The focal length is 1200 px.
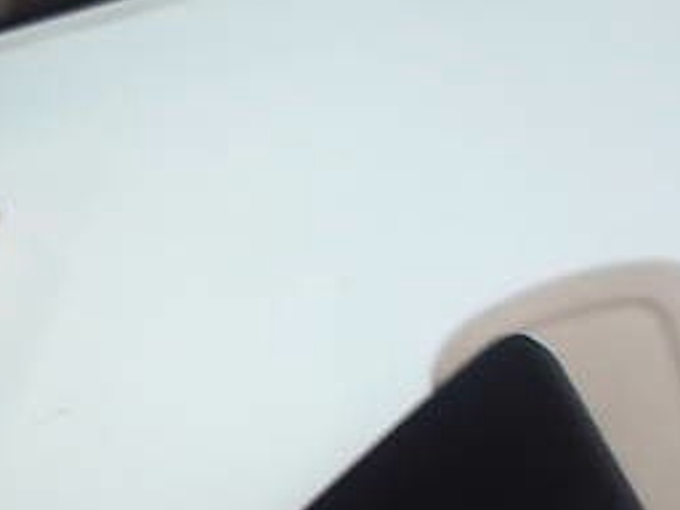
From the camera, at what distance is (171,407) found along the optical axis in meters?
0.451

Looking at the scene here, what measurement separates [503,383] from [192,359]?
182 millimetres

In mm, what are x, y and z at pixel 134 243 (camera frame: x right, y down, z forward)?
(-90, -6, 524)

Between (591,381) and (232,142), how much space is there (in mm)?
259

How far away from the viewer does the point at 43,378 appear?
0.493 metres

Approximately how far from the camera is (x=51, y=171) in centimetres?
58.8

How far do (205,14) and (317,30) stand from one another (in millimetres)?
79

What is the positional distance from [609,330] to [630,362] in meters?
0.012

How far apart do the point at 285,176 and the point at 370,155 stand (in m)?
0.038

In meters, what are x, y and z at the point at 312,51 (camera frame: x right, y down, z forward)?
(-0.013, -0.092, 0.557)

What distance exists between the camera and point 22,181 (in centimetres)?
59.5

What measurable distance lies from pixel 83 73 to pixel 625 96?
0.983 ft

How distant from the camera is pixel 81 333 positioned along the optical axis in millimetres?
500

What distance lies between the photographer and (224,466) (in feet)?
1.385

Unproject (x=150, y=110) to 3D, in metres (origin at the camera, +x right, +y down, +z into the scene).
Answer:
(-0.092, -0.070, 0.585)

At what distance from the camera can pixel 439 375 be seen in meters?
0.345

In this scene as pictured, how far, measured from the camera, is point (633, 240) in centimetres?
41.4

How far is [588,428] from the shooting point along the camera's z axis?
0.929ft
